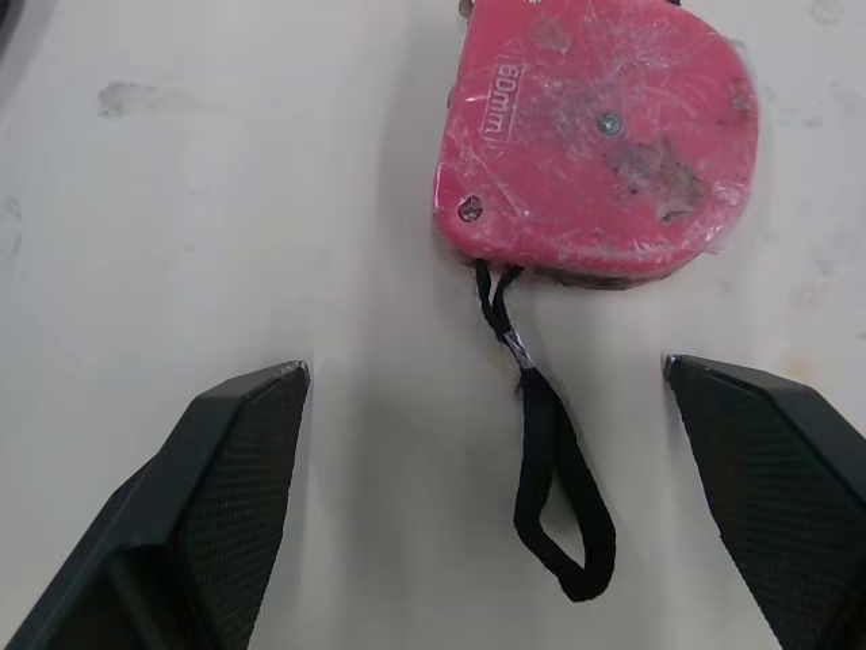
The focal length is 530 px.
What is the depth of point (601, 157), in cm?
10.0
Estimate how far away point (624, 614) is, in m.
0.095
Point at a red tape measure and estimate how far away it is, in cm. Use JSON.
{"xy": [596, 137], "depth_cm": 10.1}
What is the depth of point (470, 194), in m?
0.100
